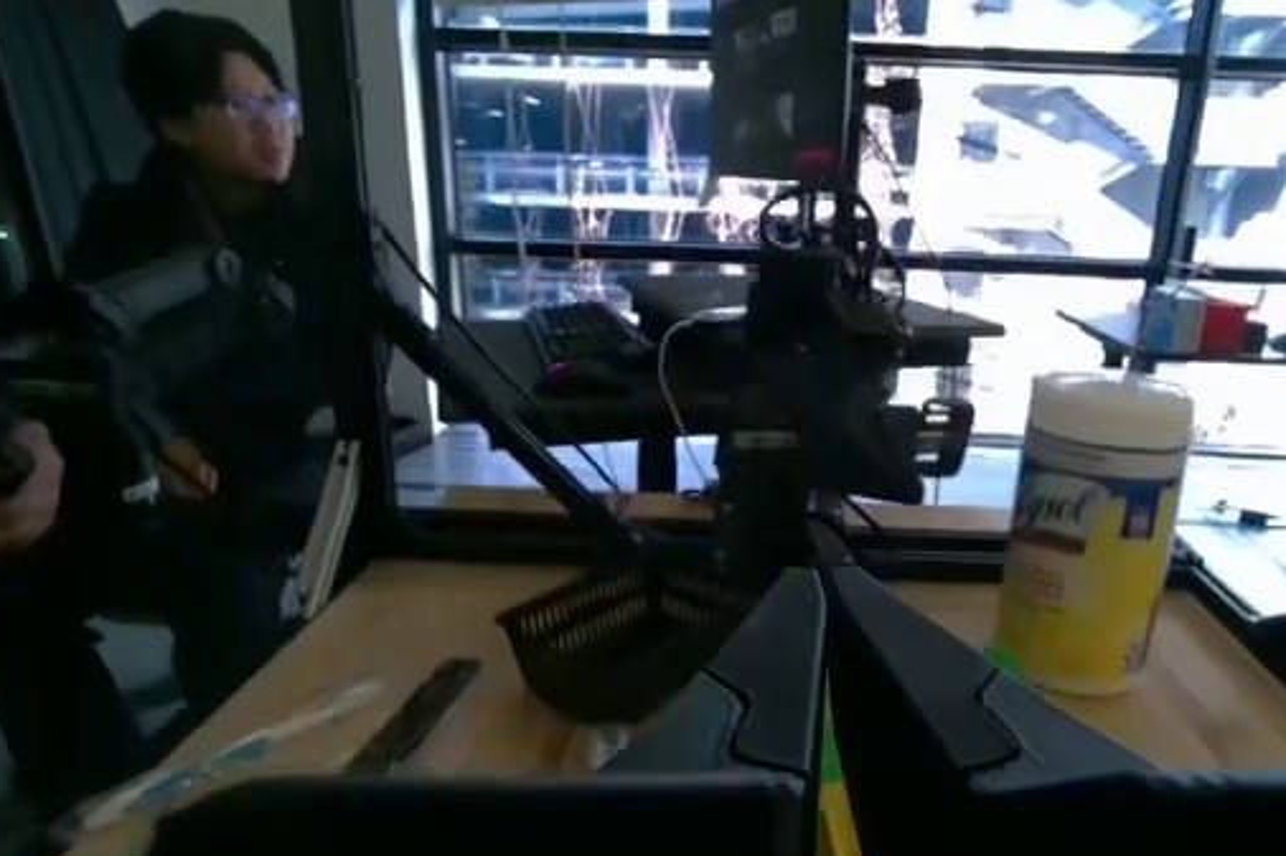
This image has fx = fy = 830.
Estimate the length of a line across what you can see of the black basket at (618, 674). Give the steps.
Actual size ≈ 16.2 cm
Opposite edges: (528, 684), (742, 592)
Size in pixels = √((742 - 528)² + (684 - 592)²) = 233 px
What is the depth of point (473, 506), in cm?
79.9
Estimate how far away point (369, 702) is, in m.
0.529
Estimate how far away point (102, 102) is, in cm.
235.5
